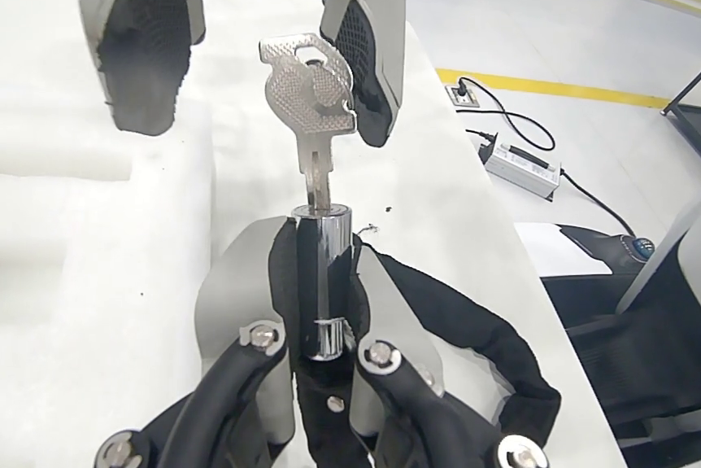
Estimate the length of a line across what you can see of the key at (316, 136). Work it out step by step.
Real size ≈ 4.6 cm
Edge pixels: (301, 34), (327, 208)
Size in the image = √((327 − 301)² + (208 − 34)²) = 176 px
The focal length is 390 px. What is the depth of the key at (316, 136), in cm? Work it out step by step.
Depth = focal length × real size ÷ size in the image = 390 × 4.6 ÷ 176 = 10.2 cm
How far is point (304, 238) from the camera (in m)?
0.112
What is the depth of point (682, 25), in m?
2.877
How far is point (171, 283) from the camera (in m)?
0.206
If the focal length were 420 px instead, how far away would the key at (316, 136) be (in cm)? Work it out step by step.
Depth = focal length × real size ÷ size in the image = 420 × 4.6 ÷ 176 = 11.0 cm
